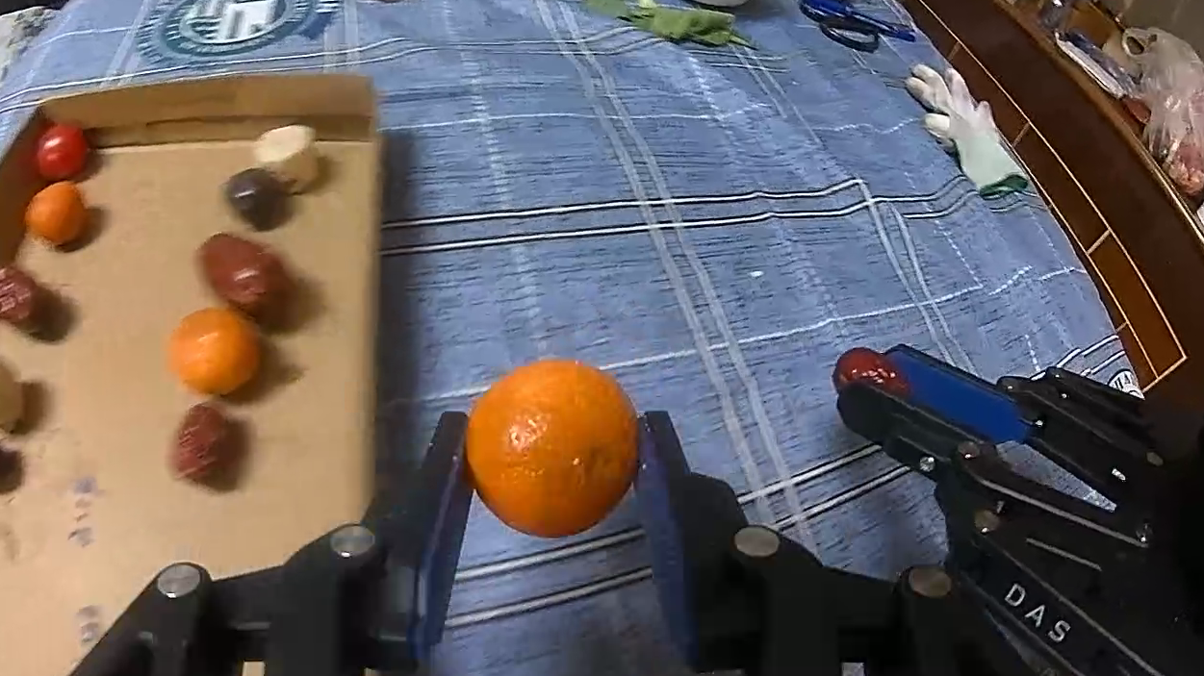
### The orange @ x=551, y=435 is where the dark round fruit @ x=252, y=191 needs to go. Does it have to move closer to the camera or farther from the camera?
closer

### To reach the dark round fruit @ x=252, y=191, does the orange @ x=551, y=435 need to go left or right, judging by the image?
left

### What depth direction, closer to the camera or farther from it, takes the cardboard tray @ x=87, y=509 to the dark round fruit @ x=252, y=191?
farther

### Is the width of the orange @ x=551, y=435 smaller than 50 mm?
yes

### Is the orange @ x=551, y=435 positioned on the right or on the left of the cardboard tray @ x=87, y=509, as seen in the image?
right

